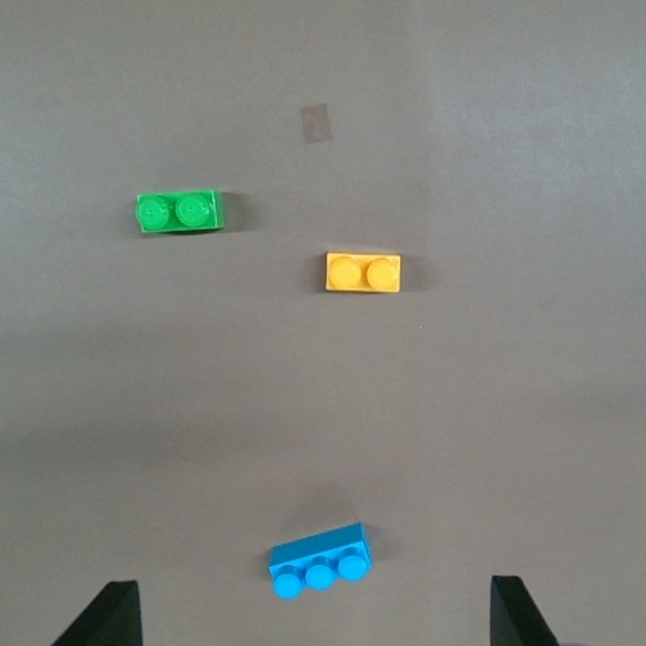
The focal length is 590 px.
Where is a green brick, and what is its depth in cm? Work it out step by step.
Position in the image: (176, 209)
Opposite edges: (136, 213), (221, 209)
Size in pixels = sqrt((221 - 136)^2 + (213 - 209)^2) = 85 px
Actual size: about 6.7 cm
Distance from the camera = focal length * actual size / size in pixels = 590 * 6.7 / 85 = 46.5 cm
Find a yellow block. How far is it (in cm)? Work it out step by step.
Position in the image: (353, 274)
Opposite edges: (327, 271), (399, 274)
Size in pixels = sqrt((399 - 327)^2 + (274 - 271)^2) = 72 px
Actual size: about 6.0 cm
Distance from the camera = focal length * actual size / size in pixels = 590 * 6.0 / 72 = 49.2 cm
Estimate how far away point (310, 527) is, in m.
0.595
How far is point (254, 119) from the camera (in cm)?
50.2
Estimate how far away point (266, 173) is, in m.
0.513
